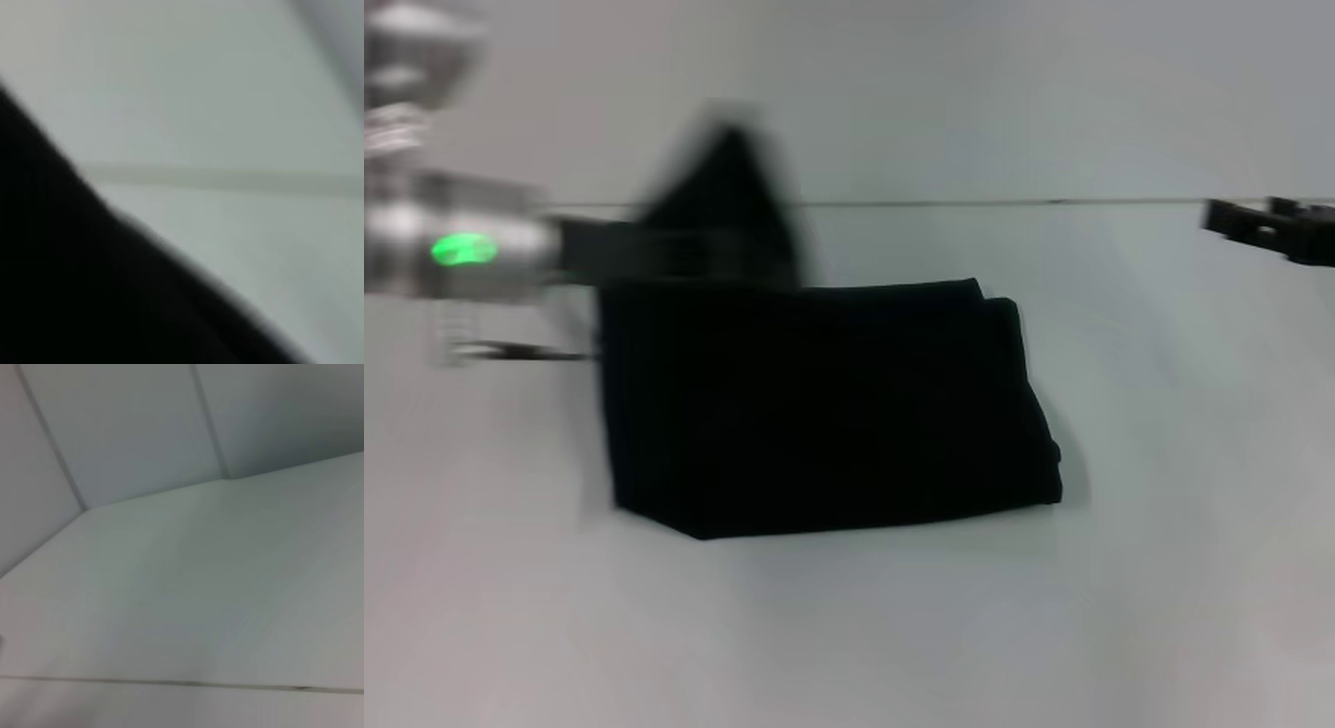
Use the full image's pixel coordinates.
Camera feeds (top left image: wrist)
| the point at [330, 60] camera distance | 880 millimeters |
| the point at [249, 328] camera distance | 522 millimeters |
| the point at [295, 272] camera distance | 610 millimeters |
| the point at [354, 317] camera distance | 631 millimeters |
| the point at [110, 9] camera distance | 641 millimeters |
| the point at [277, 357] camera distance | 520 millimeters |
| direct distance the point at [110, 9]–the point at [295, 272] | 192 millimeters |
